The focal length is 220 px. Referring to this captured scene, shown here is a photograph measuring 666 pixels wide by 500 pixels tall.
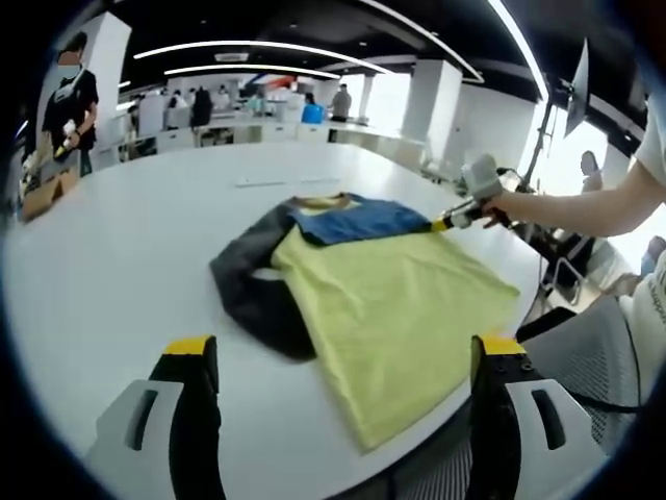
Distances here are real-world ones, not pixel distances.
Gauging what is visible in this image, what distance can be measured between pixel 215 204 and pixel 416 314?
1.376ft

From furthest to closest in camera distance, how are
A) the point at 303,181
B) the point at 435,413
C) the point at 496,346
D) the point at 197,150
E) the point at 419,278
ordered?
the point at 197,150 → the point at 303,181 → the point at 419,278 → the point at 435,413 → the point at 496,346

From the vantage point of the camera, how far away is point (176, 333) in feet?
0.574

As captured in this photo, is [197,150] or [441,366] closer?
[441,366]

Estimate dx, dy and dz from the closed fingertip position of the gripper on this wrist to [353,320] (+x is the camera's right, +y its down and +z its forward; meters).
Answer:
(0.015, 0.034, 0.119)

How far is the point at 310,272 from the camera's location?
0.928 feet

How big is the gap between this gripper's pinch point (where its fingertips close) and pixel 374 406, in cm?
10.0

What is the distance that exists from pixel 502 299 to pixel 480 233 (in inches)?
10.11

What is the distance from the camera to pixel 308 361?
7.60 inches

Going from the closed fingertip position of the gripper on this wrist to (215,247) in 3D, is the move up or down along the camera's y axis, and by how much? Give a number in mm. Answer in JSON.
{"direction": "up", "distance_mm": 49}

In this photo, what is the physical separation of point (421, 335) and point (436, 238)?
25.3 cm

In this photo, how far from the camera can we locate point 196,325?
0.192 metres

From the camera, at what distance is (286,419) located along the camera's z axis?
0.139m

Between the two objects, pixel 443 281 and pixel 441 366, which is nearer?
pixel 441 366

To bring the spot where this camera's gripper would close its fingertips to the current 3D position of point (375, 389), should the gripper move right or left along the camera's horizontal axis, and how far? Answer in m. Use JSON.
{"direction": "right", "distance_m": 0.033}

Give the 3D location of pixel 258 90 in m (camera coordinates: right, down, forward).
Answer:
(-2.361, -4.388, 4.748)

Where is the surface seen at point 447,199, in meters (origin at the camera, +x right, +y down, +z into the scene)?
(0.359, -0.160, 0.682)

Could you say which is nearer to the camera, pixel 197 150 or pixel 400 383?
pixel 400 383

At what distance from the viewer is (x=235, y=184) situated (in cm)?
49.3

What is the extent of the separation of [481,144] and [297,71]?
5337 millimetres

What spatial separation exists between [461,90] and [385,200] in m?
4.959

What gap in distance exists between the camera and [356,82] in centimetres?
511.0

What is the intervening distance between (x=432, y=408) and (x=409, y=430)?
0.108 feet

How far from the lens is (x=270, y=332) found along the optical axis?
204mm

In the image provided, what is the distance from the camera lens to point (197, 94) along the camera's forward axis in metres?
1.449

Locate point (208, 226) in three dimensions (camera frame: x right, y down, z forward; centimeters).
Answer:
(-23.5, -3.5, 33.6)

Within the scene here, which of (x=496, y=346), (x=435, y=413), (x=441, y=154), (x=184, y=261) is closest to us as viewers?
(x=496, y=346)
